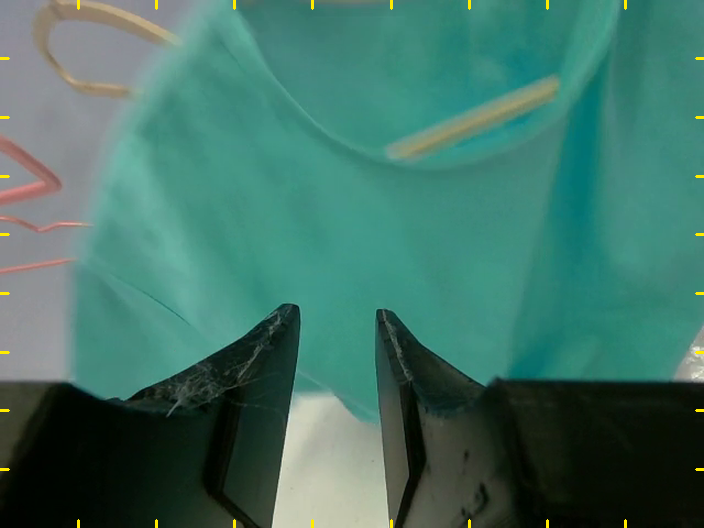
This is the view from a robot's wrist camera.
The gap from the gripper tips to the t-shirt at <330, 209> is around 9 cm.
